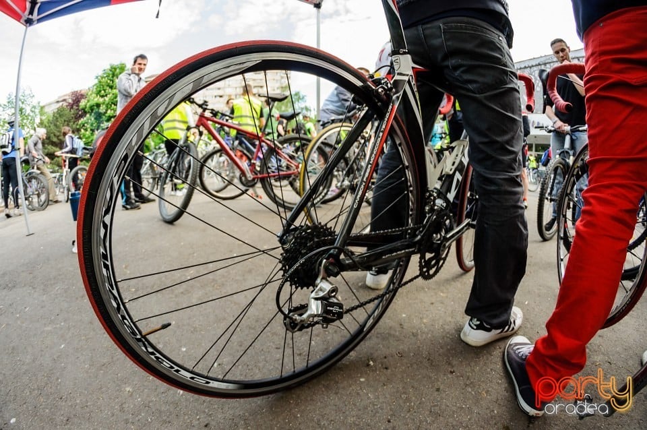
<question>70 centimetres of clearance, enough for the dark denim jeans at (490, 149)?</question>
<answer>yep</answer>
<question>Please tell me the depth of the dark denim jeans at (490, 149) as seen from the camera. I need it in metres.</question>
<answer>Maybe 1.274 metres.</answer>
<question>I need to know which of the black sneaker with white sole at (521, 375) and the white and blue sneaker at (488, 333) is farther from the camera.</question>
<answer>The white and blue sneaker is farther.</answer>
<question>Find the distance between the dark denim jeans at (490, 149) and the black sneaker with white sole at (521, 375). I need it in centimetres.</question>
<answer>About 66.4 centimetres apart.</answer>
